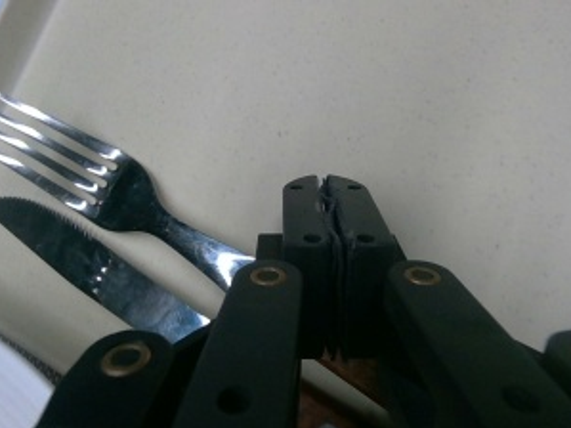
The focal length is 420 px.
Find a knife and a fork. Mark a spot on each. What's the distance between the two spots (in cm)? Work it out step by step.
Knife: at (102, 274), depth ~ 12.3 cm
Fork: at (109, 193), depth ~ 13.1 cm
Gap across the image ~ 2.5 cm
Depth gap = 13.1 - 12.3 = 0.8 cm
Straight-line distance = sqrt(gap across the image**2 + depth gap**2) = sqrt(2.5**2 + 0.8**2) = 2.6 cm
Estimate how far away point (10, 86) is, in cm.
15.4
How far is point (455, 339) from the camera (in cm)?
6.0
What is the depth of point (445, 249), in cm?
10.1
